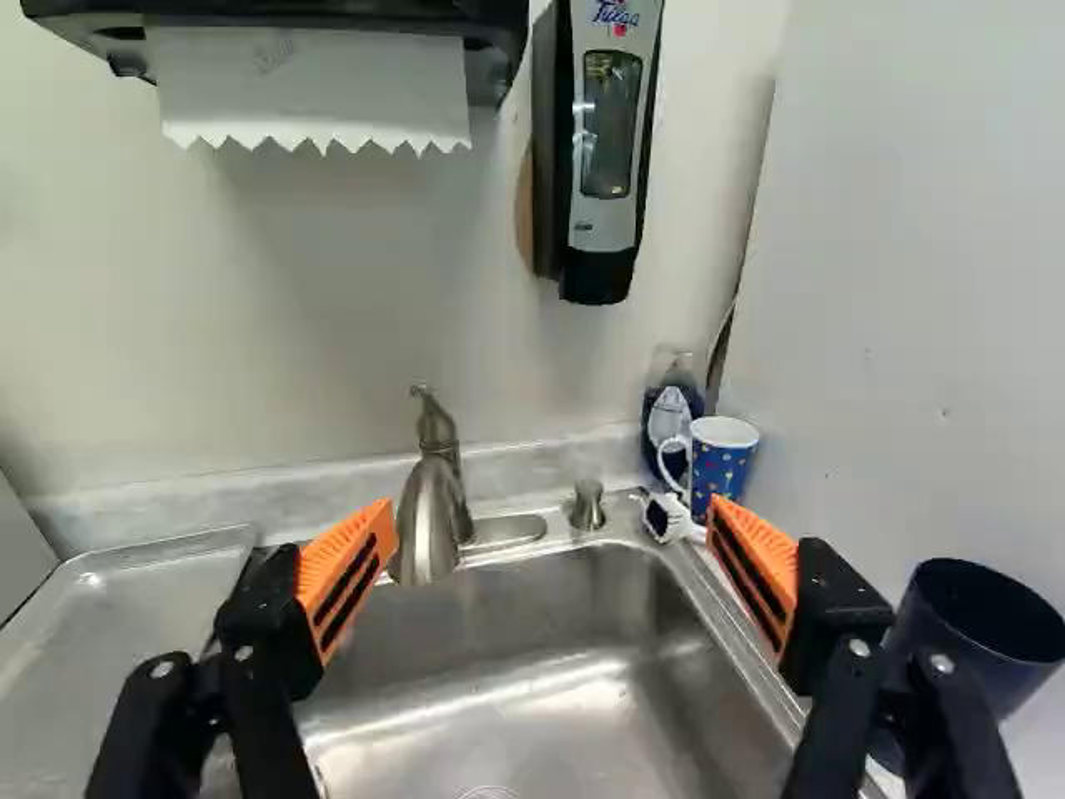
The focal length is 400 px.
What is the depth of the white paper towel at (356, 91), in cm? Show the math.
Physical span ≈ 19.1 cm
Endpoints: (158, 86), (465, 95)
Span in pixels = sqrt((465 - 158)^2 + (95 - 86)^2) = 307 px
Distance from the camera = focal length * physical span / span in pixels = 400 * 19.1 / 307 = 24.9 cm
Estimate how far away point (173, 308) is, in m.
0.44
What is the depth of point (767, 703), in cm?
36.2
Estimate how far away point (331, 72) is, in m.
0.26
